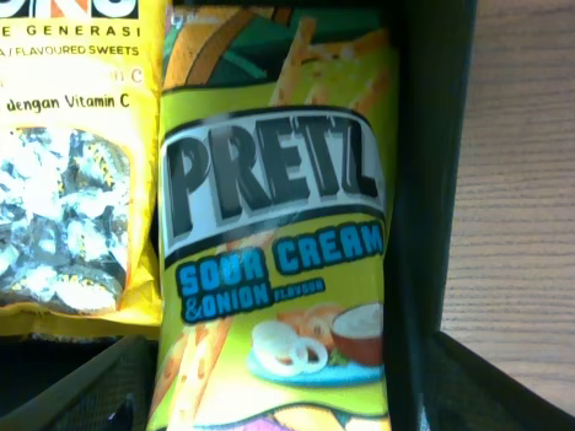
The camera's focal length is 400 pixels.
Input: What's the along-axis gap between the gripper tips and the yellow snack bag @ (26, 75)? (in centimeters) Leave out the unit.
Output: 6.9
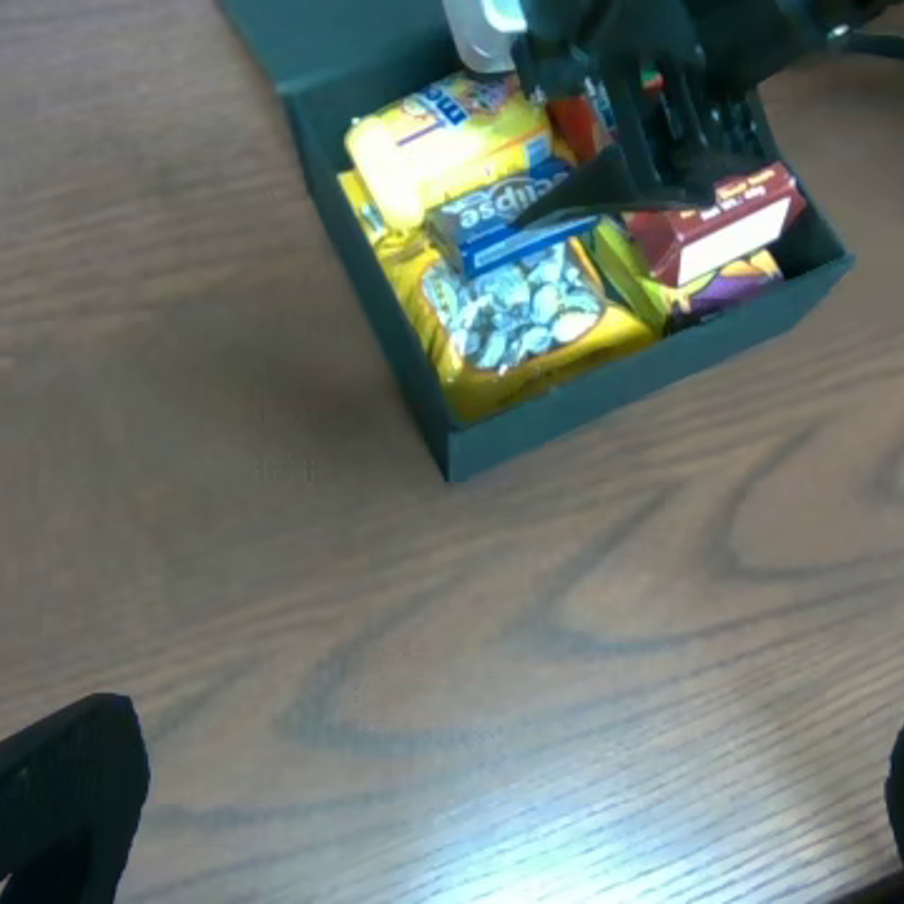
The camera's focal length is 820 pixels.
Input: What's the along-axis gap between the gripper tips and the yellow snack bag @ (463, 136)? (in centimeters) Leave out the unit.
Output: 33.4
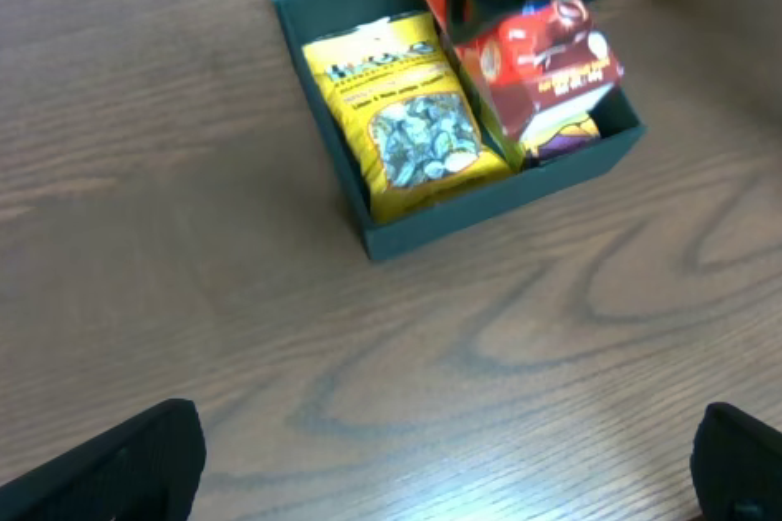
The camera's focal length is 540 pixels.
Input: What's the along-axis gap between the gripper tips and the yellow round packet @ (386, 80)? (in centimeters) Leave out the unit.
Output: 34.6
